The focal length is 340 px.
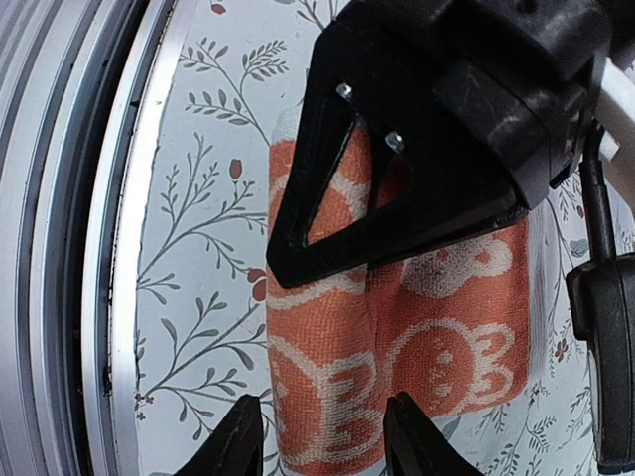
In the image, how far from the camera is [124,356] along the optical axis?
0.129 meters

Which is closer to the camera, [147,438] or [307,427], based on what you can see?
[307,427]

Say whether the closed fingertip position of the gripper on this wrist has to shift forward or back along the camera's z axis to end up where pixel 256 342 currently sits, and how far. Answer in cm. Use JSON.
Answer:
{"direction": "forward", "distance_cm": 4.3}

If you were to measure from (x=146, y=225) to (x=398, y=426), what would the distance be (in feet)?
0.396

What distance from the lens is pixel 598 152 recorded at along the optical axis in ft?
0.205

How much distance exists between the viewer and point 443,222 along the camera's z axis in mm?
71

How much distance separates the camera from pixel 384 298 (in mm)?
133

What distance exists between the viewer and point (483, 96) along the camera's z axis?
1.76 inches

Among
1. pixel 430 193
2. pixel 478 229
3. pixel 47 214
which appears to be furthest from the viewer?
pixel 47 214

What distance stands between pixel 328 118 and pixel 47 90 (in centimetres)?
14.8

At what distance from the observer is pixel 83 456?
13.1 cm

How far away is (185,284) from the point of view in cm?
13.2

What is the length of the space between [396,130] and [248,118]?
0.088 meters

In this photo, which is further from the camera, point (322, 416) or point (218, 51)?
point (218, 51)

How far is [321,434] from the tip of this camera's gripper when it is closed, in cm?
1.2

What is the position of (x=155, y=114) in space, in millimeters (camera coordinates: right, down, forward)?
(-79, -58, 143)

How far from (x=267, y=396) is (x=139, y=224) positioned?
0.302 feet

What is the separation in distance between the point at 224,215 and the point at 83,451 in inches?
6.36

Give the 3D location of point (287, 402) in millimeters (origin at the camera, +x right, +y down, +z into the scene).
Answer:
(-10, 54, 101)

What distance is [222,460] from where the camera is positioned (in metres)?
0.060

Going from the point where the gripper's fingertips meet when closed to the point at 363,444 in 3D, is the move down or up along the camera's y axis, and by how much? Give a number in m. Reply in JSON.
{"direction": "down", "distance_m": 0.018}

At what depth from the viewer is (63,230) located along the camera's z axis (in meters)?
0.132

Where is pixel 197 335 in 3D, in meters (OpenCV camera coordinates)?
(-0.051, 0.042, 0.132)

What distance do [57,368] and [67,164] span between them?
10.1 cm

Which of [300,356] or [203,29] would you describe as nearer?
[300,356]

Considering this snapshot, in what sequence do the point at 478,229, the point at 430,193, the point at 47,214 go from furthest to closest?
the point at 47,214, the point at 478,229, the point at 430,193

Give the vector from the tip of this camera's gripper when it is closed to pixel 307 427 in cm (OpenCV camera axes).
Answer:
(-0.5, 1.0, 0.4)
